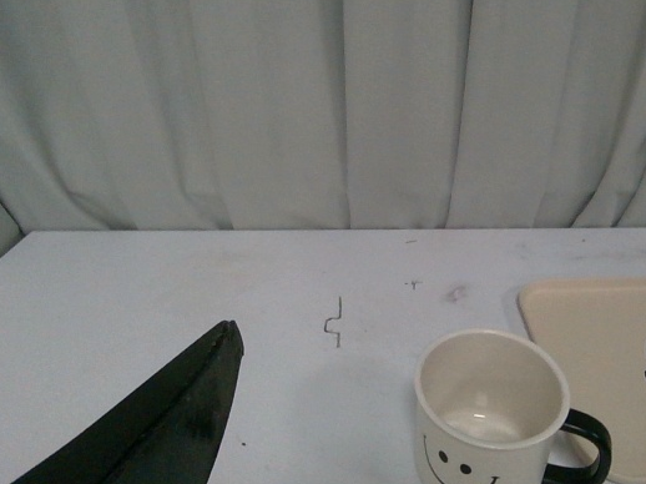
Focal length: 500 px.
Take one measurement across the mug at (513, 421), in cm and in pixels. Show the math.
True size ≈ 11.0 cm
Edge pixels: (417, 421), (597, 421)
Apparent size = 597 − 417 = 180 px
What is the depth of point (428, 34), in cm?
46.4
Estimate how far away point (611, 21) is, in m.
0.482
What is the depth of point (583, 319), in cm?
48.0
